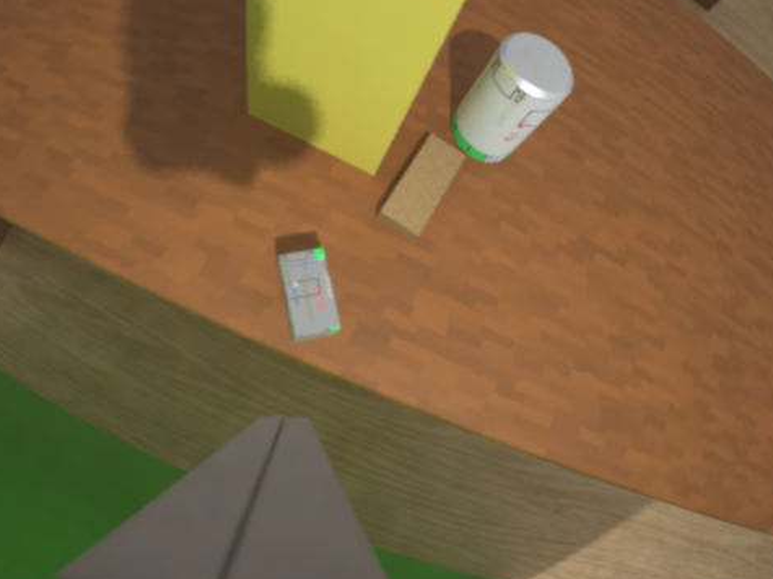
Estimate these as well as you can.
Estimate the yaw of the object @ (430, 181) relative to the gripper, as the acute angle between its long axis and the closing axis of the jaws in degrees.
58 degrees.
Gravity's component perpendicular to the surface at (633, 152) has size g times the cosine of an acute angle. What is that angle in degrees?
0 degrees.
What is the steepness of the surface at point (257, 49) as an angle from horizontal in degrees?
90 degrees.
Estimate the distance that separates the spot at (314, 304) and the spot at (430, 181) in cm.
15.4 centimeters.
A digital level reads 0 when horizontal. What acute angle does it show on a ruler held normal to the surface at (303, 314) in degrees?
90 degrees.
